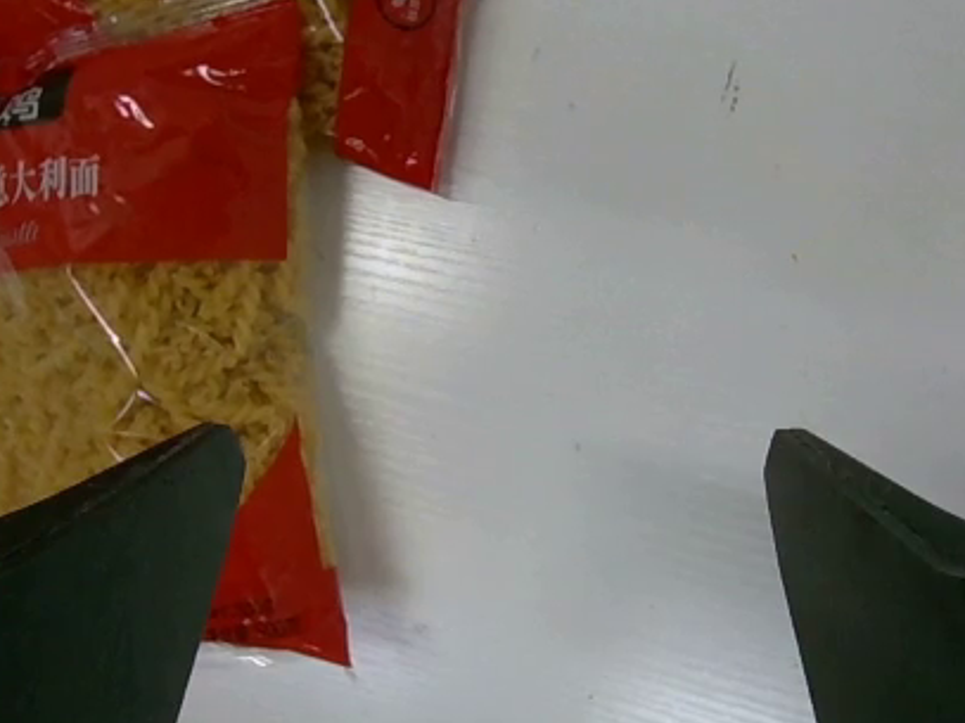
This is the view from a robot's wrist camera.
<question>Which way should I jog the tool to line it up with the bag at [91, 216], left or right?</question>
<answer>left</answer>
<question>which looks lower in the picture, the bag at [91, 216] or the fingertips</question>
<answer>the fingertips</answer>
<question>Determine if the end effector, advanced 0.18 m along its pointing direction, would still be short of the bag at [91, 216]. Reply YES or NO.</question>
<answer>NO</answer>
